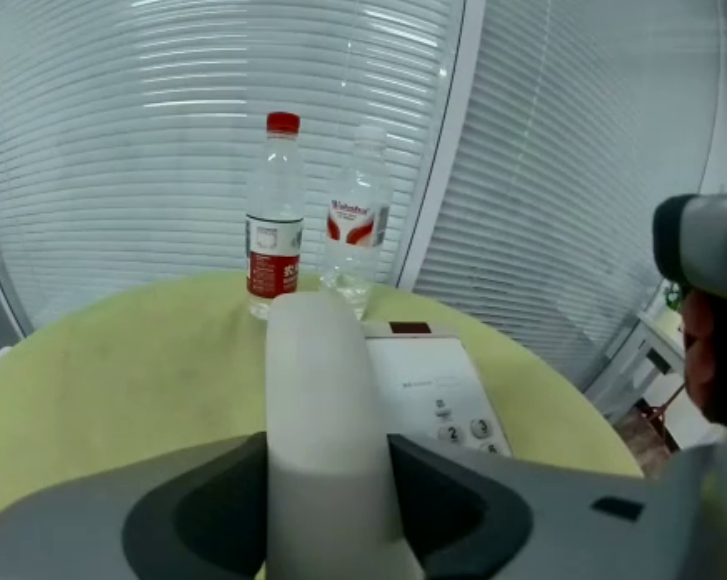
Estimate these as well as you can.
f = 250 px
**Question:** Which is nearest the camera out of pixel (404, 169) and pixel (382, 329)?
**Answer:** That would be pixel (382, 329).

**Question:** Note to self: check how much farther pixel (437, 119) is from the camera than pixel (289, 209).
**Answer:** 13.5 cm more distance.

**Question:** pixel (245, 369) vs pixel (524, 274), which is further away
**Answer:** The more distant is pixel (524, 274).

**Question:** Please tell me the depth of pixel (489, 235) as seen from the camera.
**Answer:** It's about 51.1 cm away.

